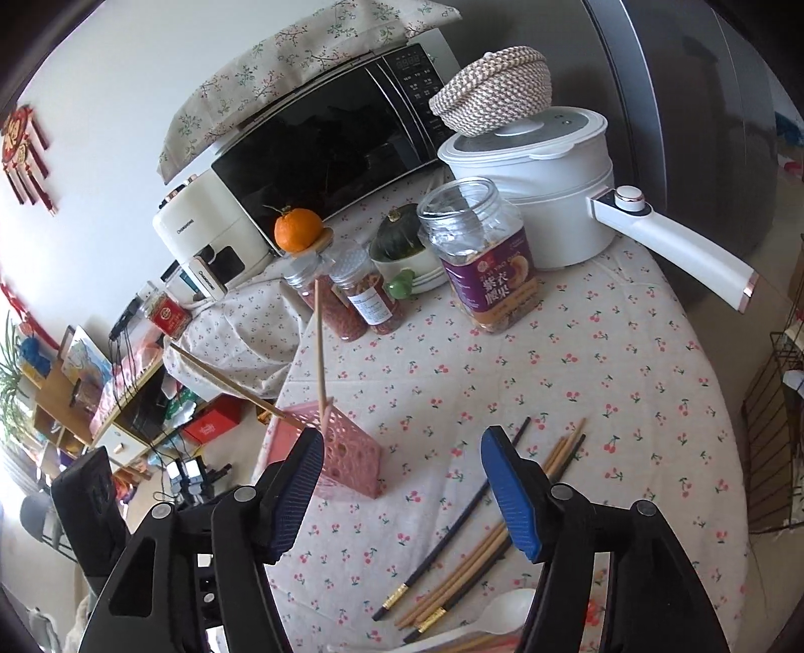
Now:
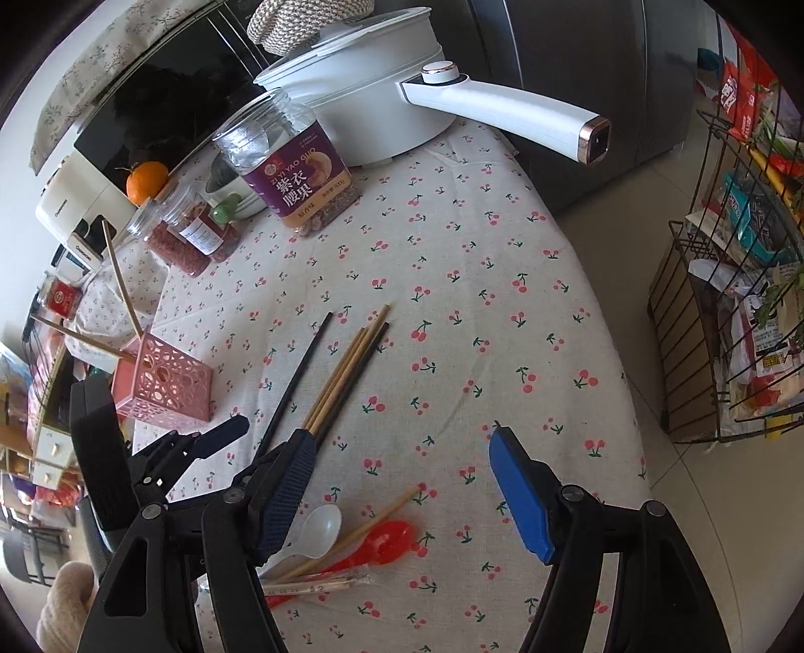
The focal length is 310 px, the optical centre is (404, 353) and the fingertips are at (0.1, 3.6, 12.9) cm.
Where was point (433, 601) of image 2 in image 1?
out of view
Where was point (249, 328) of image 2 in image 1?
[431, 414]
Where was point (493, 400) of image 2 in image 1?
[661, 504]
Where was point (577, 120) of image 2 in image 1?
[741, 276]
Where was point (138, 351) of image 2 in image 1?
[321, 422]
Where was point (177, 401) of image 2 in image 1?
[351, 477]
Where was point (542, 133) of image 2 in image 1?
[713, 280]
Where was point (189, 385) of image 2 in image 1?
[361, 461]
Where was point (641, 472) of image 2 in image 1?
[745, 553]
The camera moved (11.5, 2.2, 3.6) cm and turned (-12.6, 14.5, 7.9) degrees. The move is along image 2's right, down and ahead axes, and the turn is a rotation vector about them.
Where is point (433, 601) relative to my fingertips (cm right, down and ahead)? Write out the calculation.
Match in image 1: out of view, so can't triangulate
Depth ≈ 15.1 cm
Right of the camera ≈ 1.9 cm
Down from the camera ≈ 15.9 cm
Offset = (right, down, depth) - fingertips = (1.9, 15.9, 15.1) - (0.1, 3.6, 12.9) = (1.8, 12.3, 2.2) cm
If I closed now, would that point be between the fingertips? no
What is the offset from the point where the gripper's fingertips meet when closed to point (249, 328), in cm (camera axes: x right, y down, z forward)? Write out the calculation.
Match in image 1: (431, 414)
Lens distortion: too large to triangulate
Depth ≈ 30.4 cm
Right of the camera ≈ -16.6 cm
Down from the camera ≈ -2.7 cm
Offset = (right, down, depth) - fingertips = (-16.6, -2.7, 30.4) - (0.1, 3.6, 12.9) = (-16.7, -6.3, 17.5) cm
If I closed now, would that point be between the fingertips? no
